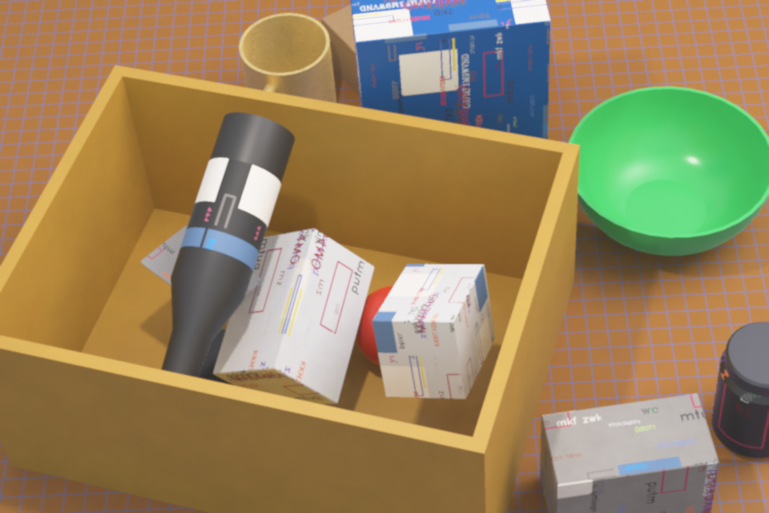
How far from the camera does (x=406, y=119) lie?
1.36 m

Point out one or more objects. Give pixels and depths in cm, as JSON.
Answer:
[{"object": "bottle", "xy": [224, 234], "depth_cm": 129.5}, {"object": "bowl", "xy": [671, 169], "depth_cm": 152.9}]

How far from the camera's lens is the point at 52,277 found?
135.3cm

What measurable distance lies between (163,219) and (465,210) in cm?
29.4

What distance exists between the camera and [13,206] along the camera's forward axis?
5.106 ft

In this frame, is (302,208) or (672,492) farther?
(302,208)

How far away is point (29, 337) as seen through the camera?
1.33 metres

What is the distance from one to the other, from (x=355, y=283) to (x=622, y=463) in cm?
27.0

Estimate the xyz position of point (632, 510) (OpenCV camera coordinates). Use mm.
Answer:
(187, 191, 1268)

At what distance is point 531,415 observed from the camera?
1352 millimetres

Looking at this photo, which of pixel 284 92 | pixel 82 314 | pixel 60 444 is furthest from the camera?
pixel 284 92

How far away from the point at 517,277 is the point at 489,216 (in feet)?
0.26

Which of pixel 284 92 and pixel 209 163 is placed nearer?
pixel 209 163

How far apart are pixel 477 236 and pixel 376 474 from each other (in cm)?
29.6

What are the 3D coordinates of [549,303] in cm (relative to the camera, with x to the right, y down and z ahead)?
(13.0, 3.7, 132.9)

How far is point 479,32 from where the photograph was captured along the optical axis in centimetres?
134.5

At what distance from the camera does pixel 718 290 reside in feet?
4.74

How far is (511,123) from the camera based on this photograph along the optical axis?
1.43 metres
